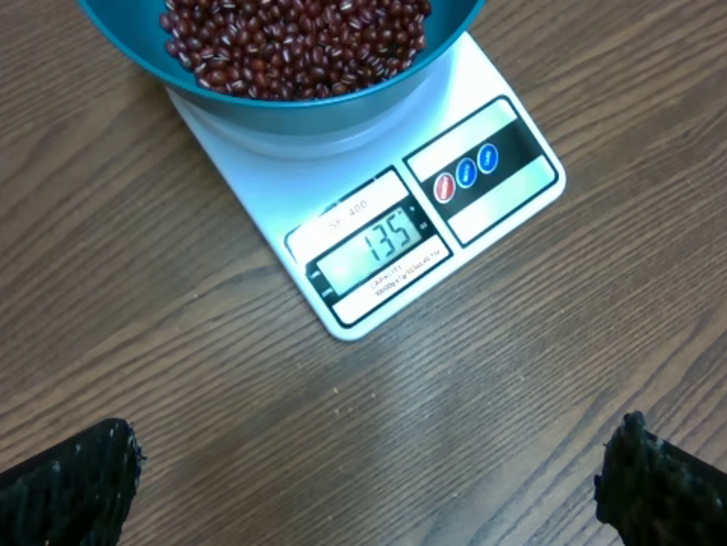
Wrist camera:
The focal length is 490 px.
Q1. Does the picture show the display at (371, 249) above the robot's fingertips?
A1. yes

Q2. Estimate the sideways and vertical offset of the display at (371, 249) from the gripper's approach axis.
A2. left 0.3 cm; down 2.5 cm

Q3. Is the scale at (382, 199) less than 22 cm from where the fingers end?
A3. yes

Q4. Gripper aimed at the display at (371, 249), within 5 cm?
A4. yes

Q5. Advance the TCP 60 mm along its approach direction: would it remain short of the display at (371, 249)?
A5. yes

